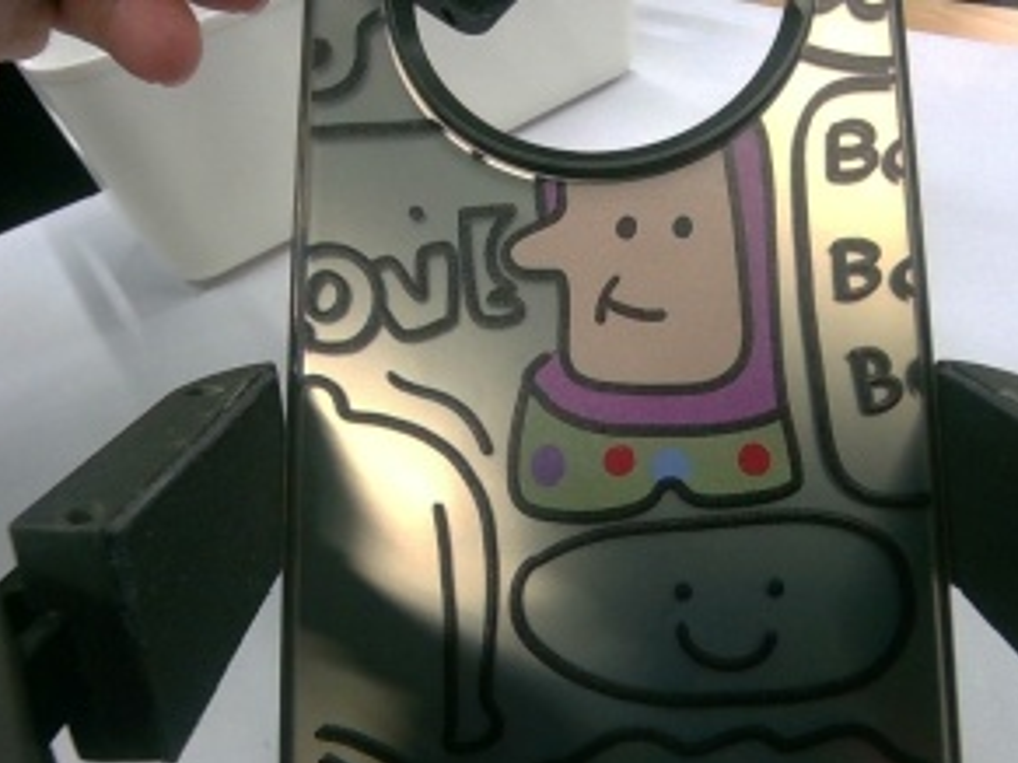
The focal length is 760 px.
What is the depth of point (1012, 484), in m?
0.078
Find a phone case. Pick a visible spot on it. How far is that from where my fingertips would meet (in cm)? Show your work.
Where the fingertips would meet: at (608, 464), depth ≈ 11.2 cm
Phone case: at (617, 635), depth ≈ 8.6 cm
Forward = object depth - fingertip depth = 8.6 - 11.2 = -2.6 cm
Right of the fingertips ≈ -0.1 cm
Down from the fingertips ≈ 1.8 cm
Distance = √(forward² + right² + down²) = √((-2.6)² + (-0.1)² + 1.8²) = 3.2 cm
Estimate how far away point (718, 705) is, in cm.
8.5
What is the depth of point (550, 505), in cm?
8.7
